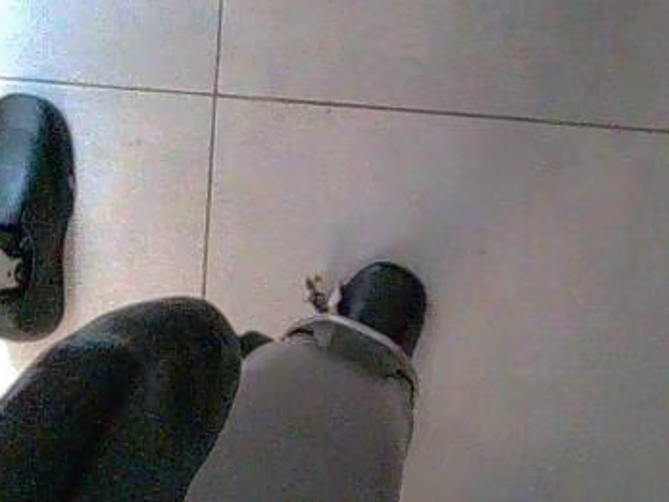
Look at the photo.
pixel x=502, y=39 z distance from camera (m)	0.582
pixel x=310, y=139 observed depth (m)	0.610
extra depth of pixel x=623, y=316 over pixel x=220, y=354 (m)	0.491
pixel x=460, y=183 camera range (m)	0.599
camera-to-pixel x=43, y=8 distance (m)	0.626
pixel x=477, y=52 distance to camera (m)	0.586
